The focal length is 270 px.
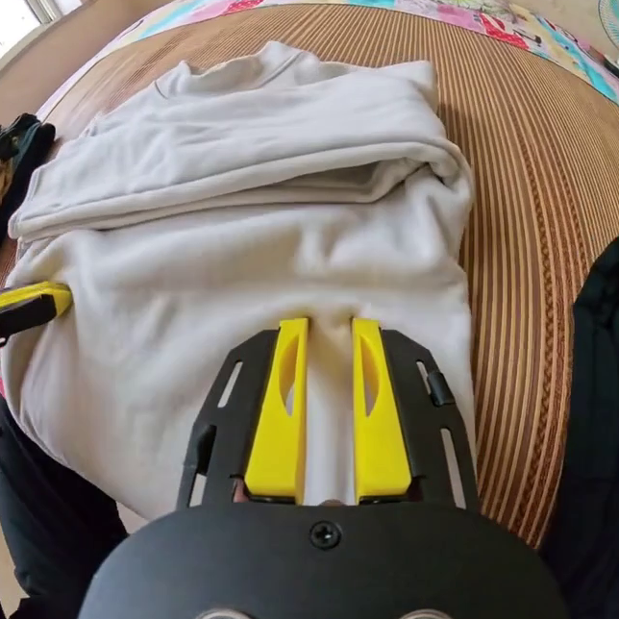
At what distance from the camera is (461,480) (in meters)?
0.054

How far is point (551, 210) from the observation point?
0.560 ft

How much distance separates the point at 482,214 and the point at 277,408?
205 millimetres

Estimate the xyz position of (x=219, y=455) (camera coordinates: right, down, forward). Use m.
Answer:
(-0.025, 0.039, 0.064)

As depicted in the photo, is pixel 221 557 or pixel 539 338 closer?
pixel 221 557

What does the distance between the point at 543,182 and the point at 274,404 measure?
295 mm

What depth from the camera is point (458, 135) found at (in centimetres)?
20.7

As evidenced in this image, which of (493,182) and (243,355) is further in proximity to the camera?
(493,182)

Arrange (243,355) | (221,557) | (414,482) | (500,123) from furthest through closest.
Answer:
(500,123), (243,355), (414,482), (221,557)

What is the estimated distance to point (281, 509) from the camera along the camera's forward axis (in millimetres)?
46

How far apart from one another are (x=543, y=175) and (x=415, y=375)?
10.38 inches

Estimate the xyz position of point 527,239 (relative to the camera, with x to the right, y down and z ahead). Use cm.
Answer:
(16.9, -5.8, 16.5)

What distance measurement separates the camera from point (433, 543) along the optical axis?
37mm

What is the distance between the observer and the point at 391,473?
0.190 feet

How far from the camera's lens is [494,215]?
0.176 m

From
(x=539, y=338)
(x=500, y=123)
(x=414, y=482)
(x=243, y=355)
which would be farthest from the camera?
(x=500, y=123)

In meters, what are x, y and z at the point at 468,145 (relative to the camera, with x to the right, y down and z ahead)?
(0.147, -0.158, 0.202)

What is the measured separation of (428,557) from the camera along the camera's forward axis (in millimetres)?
34

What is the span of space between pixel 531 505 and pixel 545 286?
0.503 ft

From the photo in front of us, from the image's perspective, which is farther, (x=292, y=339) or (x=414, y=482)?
(x=292, y=339)

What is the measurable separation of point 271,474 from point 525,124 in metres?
0.394

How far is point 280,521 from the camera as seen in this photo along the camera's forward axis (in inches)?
1.70

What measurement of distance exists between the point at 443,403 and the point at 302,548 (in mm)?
60
